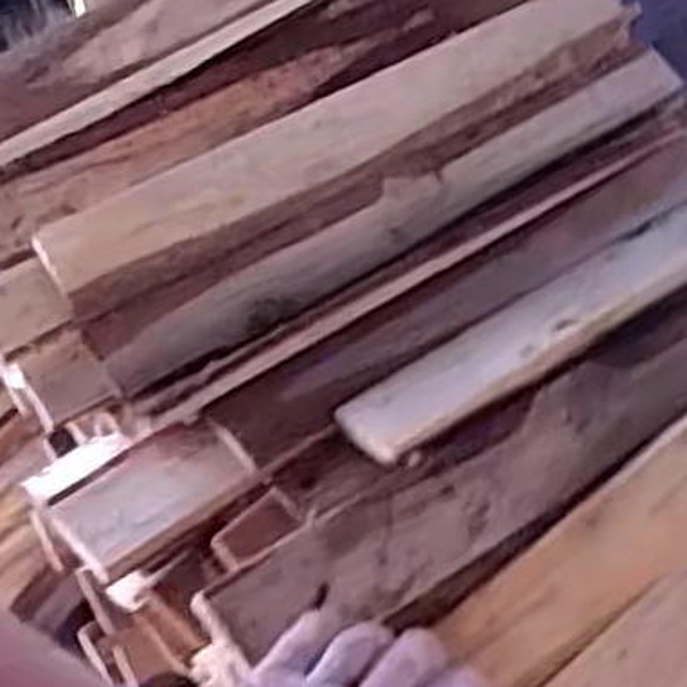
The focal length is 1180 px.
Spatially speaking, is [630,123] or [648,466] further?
[630,123]

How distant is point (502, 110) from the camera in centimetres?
84.7

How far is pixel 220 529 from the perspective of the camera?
0.72 meters

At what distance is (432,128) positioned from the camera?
824 mm

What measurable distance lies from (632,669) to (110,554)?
29.0 centimetres

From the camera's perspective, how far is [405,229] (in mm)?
807

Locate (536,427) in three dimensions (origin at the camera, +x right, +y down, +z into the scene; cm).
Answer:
(11.0, 4.8, 67.3)

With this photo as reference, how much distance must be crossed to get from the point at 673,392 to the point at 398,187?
235mm

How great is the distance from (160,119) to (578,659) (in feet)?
1.51

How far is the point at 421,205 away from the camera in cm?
81.5

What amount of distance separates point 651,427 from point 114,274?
33.8cm

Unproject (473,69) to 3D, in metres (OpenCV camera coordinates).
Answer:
(0.093, -0.197, 0.838)

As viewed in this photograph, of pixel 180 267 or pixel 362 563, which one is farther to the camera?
pixel 180 267

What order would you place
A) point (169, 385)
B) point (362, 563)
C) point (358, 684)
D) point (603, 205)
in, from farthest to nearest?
point (603, 205) → point (169, 385) → point (362, 563) → point (358, 684)

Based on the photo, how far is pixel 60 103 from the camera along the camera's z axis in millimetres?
832

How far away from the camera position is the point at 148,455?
0.70 metres

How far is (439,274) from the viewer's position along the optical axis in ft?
2.48

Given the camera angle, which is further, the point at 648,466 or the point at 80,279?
the point at 80,279

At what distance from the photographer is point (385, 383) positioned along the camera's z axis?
0.70m

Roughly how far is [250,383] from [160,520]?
9.6 cm

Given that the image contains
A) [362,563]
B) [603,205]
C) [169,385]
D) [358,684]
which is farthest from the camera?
[603,205]

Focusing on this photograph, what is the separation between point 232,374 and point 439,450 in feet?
0.44

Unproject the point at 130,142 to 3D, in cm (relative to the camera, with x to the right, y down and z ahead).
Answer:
(-14.9, -14.0, 81.9)
